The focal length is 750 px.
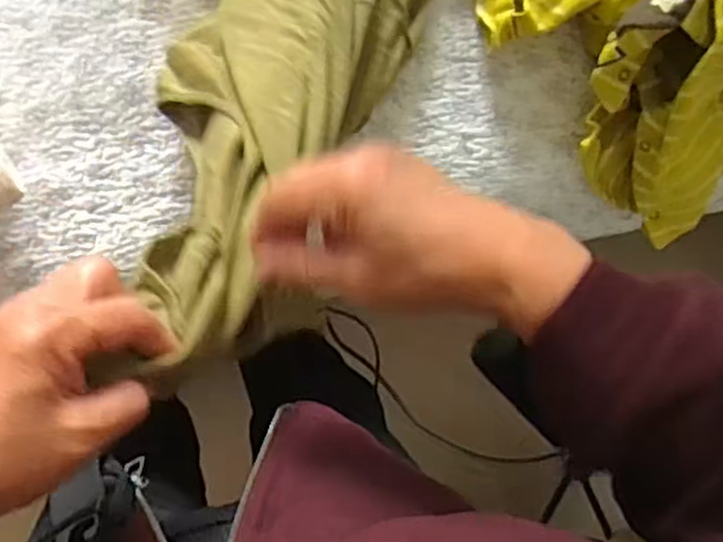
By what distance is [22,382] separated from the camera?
0.942 feet

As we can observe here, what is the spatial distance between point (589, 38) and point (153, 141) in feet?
1.306

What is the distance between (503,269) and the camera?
0.318 m

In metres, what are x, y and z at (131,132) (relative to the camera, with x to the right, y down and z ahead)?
(-0.187, -0.114, 0.605)

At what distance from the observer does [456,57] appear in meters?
0.655

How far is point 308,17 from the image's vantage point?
54.8 cm

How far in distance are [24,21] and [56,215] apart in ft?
0.499

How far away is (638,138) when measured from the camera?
0.661 meters

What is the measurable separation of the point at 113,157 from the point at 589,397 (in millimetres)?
433

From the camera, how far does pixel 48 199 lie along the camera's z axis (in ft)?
1.954

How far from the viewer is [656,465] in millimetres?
312

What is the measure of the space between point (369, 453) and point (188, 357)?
135 mm

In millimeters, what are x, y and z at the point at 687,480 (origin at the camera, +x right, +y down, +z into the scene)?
(129, 82, 303)

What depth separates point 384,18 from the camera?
602 mm

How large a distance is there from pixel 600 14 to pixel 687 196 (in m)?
0.178

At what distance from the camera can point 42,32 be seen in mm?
577

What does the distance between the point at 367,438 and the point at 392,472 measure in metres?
0.030

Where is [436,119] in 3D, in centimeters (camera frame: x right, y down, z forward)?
(6.6, -13.4, 65.8)
